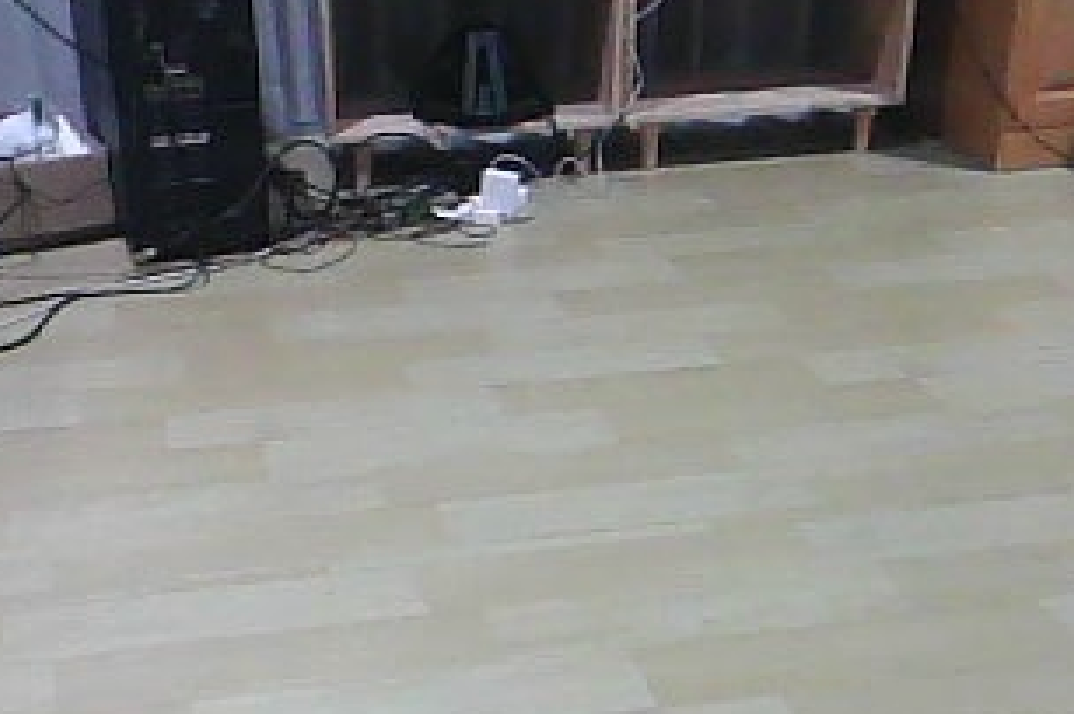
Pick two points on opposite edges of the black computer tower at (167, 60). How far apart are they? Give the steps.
True size ≈ 25.2 cm
Opposite edges: (110, 69), (258, 46)
Size in pixels = √((258 - 110)² + (69 - 46)²) = 150 px
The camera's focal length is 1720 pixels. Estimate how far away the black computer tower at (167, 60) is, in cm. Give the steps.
Distance from the camera = focal length · true size / size in pixels = 1720 · 25.2 / 150 = 289.0 cm
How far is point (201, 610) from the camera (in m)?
1.989
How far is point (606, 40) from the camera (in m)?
3.367
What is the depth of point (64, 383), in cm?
260.1
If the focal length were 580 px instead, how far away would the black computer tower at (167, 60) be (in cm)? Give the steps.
Distance from the camera = focal length · true size / size in pixels = 580 · 25.2 / 150 = 97.4 cm
